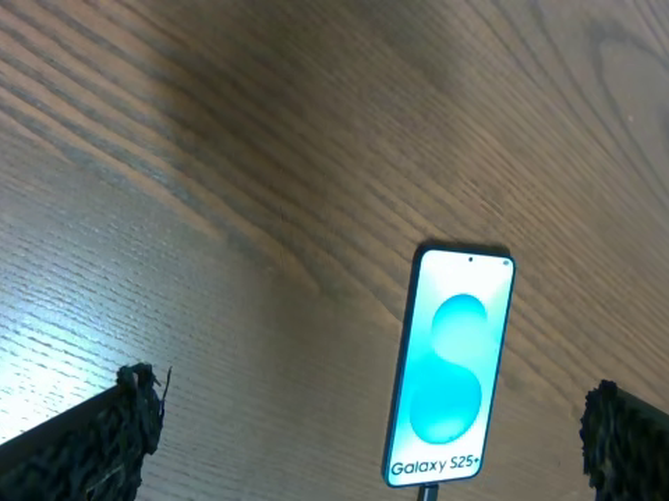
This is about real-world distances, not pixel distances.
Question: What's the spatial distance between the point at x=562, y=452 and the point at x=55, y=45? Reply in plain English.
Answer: ~42 cm

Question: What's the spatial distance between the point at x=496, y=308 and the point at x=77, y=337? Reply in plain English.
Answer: ~24 cm

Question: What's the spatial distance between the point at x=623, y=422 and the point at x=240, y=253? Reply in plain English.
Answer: ~20 cm

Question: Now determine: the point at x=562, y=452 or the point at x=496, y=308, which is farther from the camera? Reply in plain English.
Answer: The point at x=562, y=452 lies farther out.

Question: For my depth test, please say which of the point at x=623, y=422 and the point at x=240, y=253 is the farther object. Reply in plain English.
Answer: My answer is the point at x=240, y=253.

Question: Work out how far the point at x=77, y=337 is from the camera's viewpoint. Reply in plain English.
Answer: About 22 cm from the camera.

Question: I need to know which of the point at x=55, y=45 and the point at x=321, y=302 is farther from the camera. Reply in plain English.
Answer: The point at x=321, y=302 is the farther one.

